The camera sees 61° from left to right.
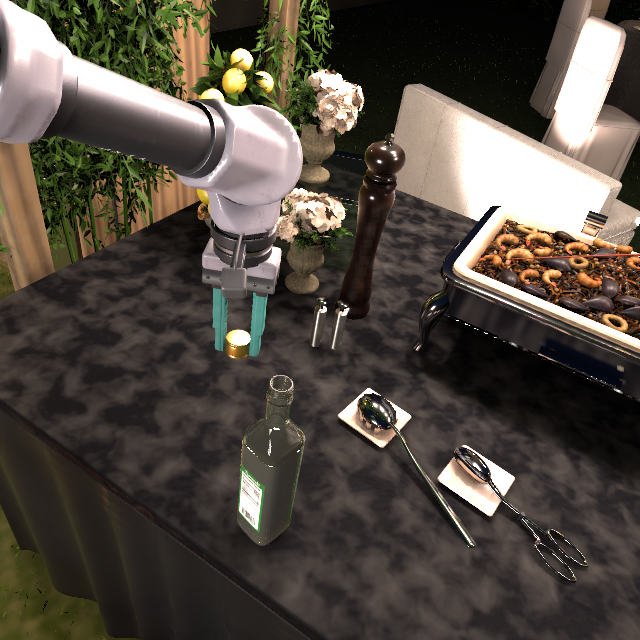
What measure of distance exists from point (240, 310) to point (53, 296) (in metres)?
0.369

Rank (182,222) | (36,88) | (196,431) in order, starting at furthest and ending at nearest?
1. (182,222)
2. (196,431)
3. (36,88)

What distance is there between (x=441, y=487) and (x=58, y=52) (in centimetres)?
77.0

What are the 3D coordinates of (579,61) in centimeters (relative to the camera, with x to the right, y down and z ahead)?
(169.0, -168.3, 355.8)

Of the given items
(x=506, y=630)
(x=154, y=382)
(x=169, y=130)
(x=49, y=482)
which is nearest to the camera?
(x=169, y=130)

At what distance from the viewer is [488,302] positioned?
3.187 feet

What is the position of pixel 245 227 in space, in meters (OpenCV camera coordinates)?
(-0.075, -0.093, 0.548)

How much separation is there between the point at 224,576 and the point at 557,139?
12.757 feet

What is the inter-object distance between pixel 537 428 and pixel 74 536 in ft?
3.101

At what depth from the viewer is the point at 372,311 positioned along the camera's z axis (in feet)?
3.900

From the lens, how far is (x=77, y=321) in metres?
1.041

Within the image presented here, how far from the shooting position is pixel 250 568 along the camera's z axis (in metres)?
0.726

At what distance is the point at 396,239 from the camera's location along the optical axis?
56.70 inches

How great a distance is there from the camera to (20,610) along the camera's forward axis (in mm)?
1334

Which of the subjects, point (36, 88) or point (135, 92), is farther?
point (135, 92)

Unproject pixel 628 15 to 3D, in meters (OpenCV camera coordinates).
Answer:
(4.799, -4.737, 8.499)

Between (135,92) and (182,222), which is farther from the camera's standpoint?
(182,222)

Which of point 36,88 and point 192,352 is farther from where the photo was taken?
point 192,352

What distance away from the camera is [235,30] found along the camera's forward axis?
592.1 cm

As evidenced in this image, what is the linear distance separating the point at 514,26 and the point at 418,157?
22.867 ft

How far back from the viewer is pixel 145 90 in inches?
15.60

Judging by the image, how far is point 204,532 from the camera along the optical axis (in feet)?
2.477

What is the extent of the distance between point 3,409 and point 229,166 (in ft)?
2.201
